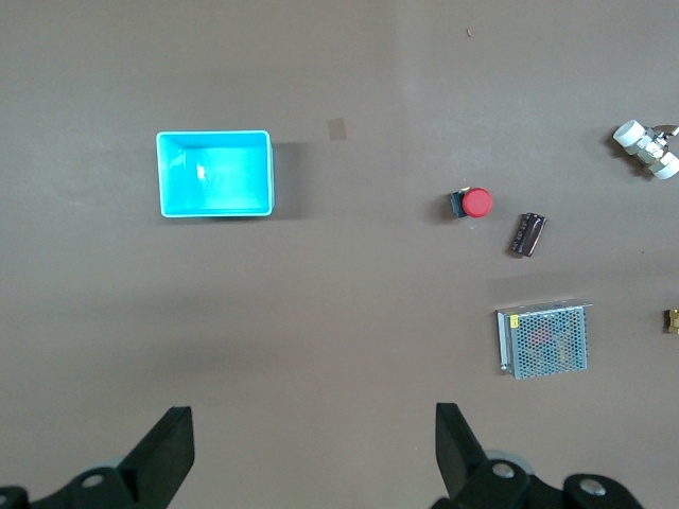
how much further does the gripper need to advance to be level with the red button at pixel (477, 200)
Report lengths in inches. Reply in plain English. Approx. 14.9 inches.
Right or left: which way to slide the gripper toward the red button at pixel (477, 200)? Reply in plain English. Right, as far as I can tell.
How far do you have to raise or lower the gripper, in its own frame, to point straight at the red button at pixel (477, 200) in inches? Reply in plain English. A correction of 4.1 inches up.
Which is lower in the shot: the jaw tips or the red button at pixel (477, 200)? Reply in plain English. The jaw tips are lower in the shot.
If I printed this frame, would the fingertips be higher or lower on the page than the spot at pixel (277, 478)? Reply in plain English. The fingertips are higher in the frame.
